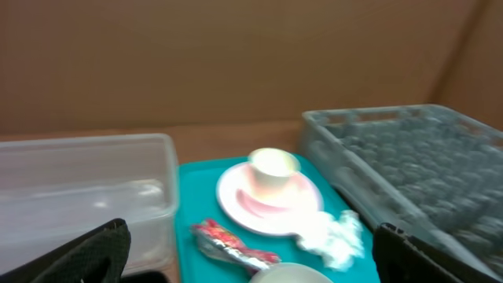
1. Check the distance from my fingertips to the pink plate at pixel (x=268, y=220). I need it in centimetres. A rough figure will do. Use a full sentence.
The gap between the jaw tips and the pink plate at pixel (x=268, y=220) is about 34 cm.
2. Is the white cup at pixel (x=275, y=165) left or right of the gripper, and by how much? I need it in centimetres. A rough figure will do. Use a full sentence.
The lateral move that lines the hand up with the white cup at pixel (x=275, y=165) is 4 cm to the right.
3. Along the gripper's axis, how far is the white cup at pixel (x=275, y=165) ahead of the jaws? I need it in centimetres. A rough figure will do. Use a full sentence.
Looking down the gripper's axis, the fingertips are behind the white cup at pixel (x=275, y=165) by 29 cm.
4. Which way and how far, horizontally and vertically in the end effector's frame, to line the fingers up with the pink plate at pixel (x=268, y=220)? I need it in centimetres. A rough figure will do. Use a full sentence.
It's 3 cm to the right and 23 cm down in the gripper's frame.
